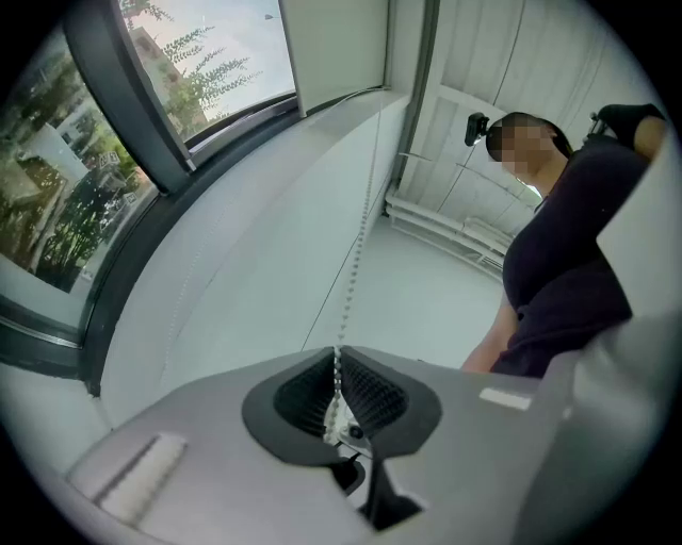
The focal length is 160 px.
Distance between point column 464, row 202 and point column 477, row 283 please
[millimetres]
1116 millimetres.
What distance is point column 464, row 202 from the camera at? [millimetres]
1606 millimetres.
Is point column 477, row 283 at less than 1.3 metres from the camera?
No.
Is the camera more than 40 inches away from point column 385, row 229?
Yes.
